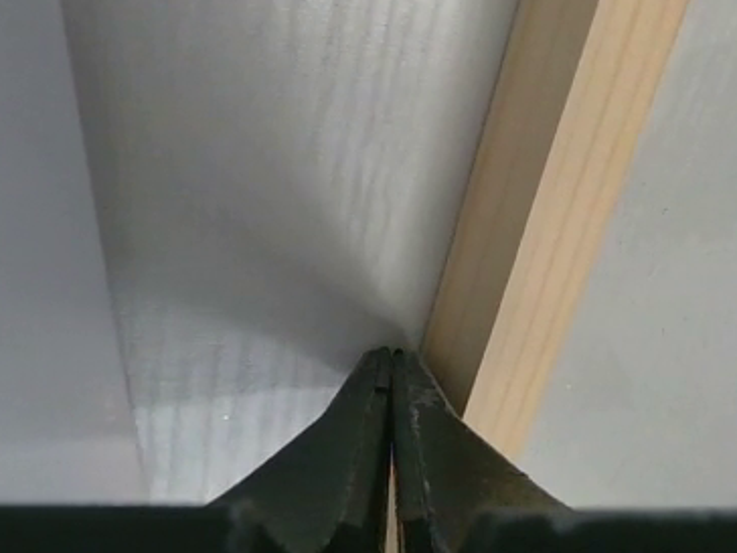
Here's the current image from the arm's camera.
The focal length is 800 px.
how far between the spot at pixel [183, 175] and the spot at pixel [675, 53]
In centimetres, please.
Answer:
8.6 cm
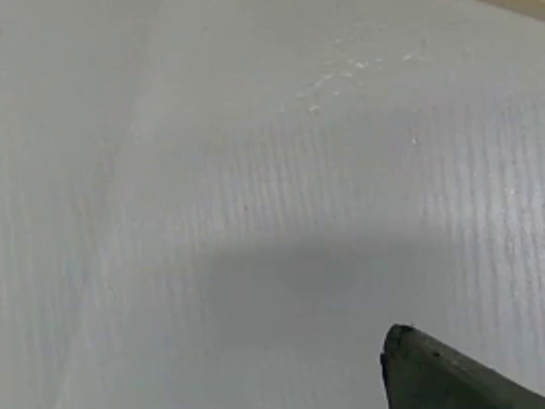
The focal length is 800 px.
how far between the spot at pixel [261, 39] and the spot at pixel [257, 165]
In centimetres, please.
Answer:
4.4 cm
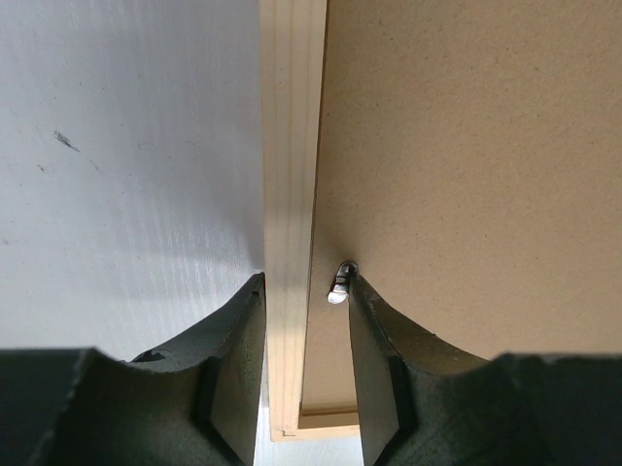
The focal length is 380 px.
how far between the spot at pixel [52, 196] and the spot at pixel [269, 181]
In centimetres, please.
Answer:
7.4 cm
